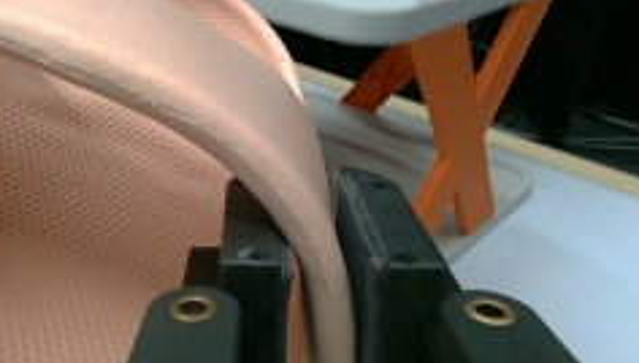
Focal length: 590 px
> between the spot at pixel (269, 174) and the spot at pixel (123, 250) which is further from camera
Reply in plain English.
Depth comparison of the spot at pixel (269, 174) and the spot at pixel (123, 250): the farther is the spot at pixel (123, 250).
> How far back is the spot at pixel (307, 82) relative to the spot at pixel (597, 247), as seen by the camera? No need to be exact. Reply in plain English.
With the spot at pixel (597, 247) set to zero depth, the spot at pixel (307, 82) sits at 24 cm.
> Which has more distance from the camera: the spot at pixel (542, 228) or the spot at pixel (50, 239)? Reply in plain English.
Measured from the camera, the farther of the spot at pixel (50, 239) and the spot at pixel (542, 228) is the spot at pixel (542, 228).
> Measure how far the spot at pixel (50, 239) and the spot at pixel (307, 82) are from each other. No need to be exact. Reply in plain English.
Between the spot at pixel (50, 239) and the spot at pixel (307, 82), the distance is 51 cm.
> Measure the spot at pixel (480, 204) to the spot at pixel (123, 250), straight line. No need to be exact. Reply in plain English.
The spot at pixel (123, 250) lies at a distance from the spot at pixel (480, 204) of about 26 cm.
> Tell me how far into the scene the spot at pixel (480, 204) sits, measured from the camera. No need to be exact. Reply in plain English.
The depth of the spot at pixel (480, 204) is 38 cm.
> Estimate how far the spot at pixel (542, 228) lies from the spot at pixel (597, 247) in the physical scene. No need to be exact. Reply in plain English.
Taking depth into account, the spot at pixel (597, 247) and the spot at pixel (542, 228) are 3 cm apart.
